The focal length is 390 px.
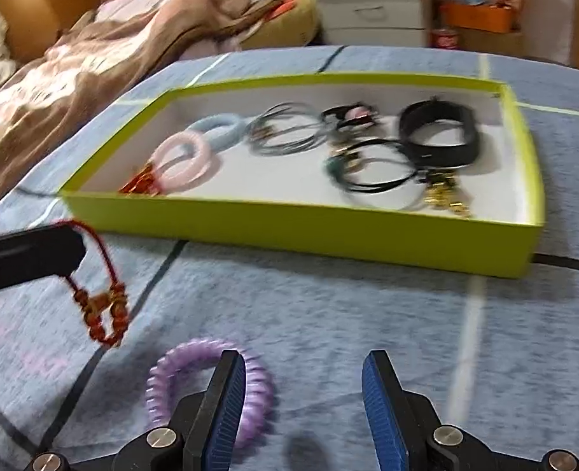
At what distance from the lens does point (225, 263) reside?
194 millimetres

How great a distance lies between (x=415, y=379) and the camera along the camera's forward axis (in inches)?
5.24

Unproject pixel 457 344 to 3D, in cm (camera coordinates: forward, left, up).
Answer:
(13.9, -6.6, -4.2)

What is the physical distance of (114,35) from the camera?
1313 millimetres

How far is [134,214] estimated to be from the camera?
0.211 meters

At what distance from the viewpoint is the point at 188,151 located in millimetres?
285

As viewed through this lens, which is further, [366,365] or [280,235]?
[280,235]

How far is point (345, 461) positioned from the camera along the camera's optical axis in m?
0.116

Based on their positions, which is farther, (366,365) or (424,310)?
(424,310)

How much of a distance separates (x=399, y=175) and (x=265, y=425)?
0.152 m

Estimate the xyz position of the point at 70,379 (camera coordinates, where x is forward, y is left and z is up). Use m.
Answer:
(0.159, 0.106, -0.067)

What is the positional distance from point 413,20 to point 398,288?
129.8cm

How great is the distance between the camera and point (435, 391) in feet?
0.420

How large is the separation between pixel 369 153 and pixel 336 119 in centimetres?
4.3

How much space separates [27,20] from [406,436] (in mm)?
2737

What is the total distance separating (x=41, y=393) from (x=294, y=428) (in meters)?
0.129

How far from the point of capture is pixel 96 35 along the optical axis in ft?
4.863

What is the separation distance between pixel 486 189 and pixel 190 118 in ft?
0.826

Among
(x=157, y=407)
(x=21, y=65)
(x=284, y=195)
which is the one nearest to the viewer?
(x=157, y=407)

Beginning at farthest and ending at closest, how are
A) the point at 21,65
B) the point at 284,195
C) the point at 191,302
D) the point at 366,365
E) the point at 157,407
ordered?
the point at 21,65 → the point at 284,195 → the point at 191,302 → the point at 157,407 → the point at 366,365

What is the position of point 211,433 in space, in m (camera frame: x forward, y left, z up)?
(0.078, 0.018, -0.043)

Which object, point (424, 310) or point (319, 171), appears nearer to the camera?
point (424, 310)

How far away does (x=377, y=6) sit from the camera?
1152 millimetres
